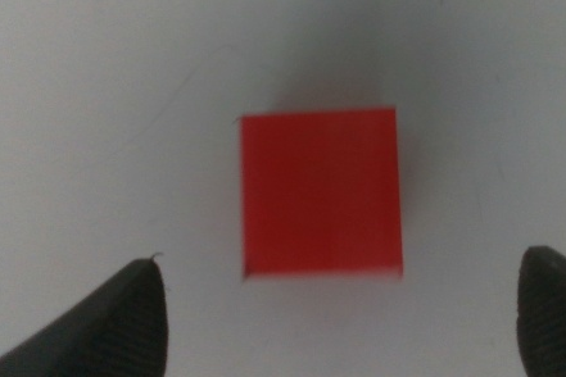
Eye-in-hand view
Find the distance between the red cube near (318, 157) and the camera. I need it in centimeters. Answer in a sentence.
Seen from the camera, the red cube near (318, 157) lies at a depth of 18.2 centimeters.

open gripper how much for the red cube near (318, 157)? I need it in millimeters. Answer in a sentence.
The span of the red cube near (318, 157) from edge to edge is 50 millimeters.

